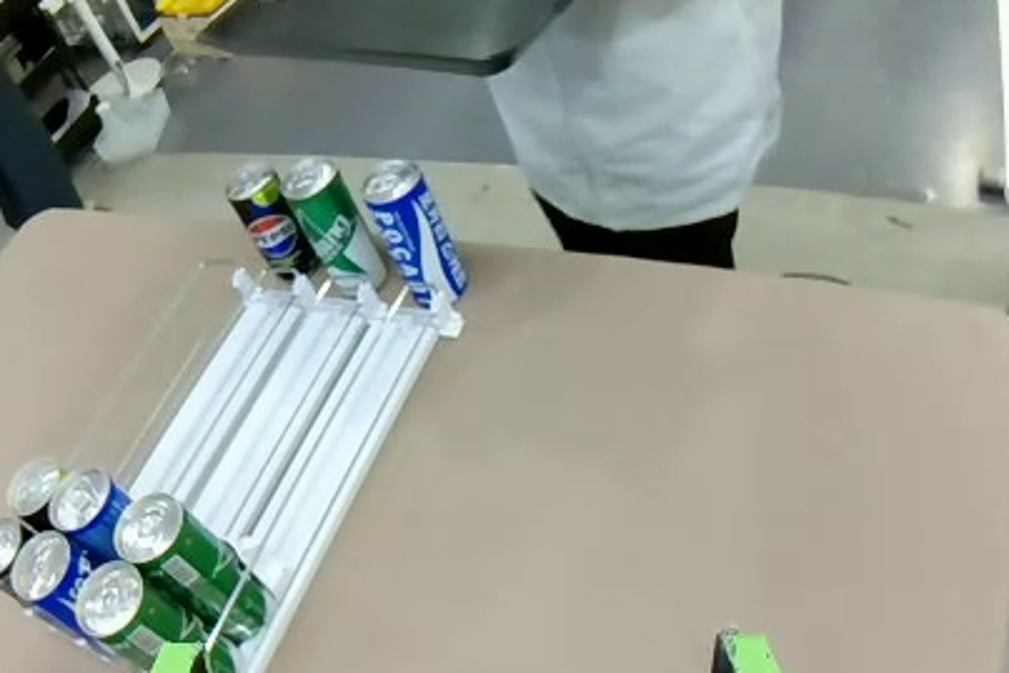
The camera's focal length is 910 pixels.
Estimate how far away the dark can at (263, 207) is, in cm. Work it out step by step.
Physical span ~ 11.3 cm
Opposite edges: (243, 166), (296, 274)
Span in pixels = sqrt((296 - 243)**2 + (274 - 166)**2) = 120 px
Distance = focal length * physical span / span in pixels = 910 * 11.3 / 120 = 85.7 cm
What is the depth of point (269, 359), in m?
0.804
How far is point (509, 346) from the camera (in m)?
0.743
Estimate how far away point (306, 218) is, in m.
0.757
